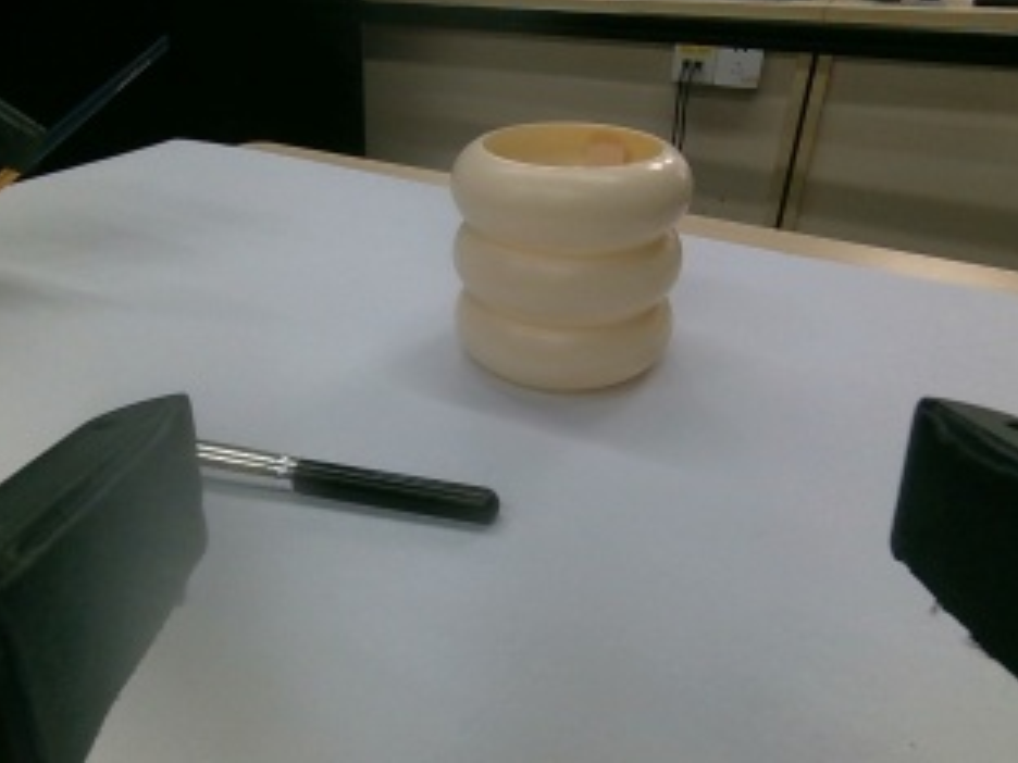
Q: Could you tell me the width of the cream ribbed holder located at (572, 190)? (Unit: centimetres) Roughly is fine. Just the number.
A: 10
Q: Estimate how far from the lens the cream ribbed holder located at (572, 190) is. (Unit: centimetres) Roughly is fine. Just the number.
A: 27
